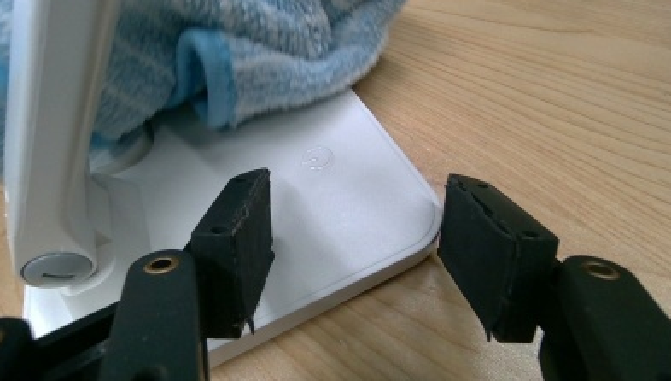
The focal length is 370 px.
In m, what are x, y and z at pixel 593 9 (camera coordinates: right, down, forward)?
(0.118, -0.083, 0.171)

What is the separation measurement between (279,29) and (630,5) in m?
0.161

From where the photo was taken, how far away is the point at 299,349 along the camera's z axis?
104 millimetres

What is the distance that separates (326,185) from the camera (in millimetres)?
120

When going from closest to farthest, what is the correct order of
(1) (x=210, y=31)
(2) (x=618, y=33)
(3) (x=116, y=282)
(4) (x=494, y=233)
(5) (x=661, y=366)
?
(5) (x=661, y=366)
(4) (x=494, y=233)
(3) (x=116, y=282)
(1) (x=210, y=31)
(2) (x=618, y=33)

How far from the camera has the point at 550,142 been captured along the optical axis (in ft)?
0.435

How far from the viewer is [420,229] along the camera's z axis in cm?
9.6

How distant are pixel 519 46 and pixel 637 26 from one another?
0.049 m

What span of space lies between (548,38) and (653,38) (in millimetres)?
38

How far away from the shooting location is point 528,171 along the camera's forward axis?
12.7 centimetres

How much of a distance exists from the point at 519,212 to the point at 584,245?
2.07 inches

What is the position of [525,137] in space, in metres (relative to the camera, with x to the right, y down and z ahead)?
(0.068, -0.019, 0.135)

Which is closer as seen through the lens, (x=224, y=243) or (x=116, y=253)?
(x=224, y=243)

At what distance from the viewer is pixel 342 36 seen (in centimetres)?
14.2

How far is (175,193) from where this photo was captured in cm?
11.7

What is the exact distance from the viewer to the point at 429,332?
0.102 meters

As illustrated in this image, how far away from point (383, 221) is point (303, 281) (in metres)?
0.029

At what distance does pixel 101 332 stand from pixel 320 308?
5.6 cm

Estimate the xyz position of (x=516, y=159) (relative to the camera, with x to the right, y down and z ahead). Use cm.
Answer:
(6.3, -1.1, 13.0)

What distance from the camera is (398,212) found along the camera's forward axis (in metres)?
0.105

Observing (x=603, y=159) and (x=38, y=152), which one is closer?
(x=38, y=152)

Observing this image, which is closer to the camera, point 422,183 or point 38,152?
point 38,152

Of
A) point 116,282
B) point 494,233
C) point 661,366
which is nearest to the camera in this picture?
point 661,366
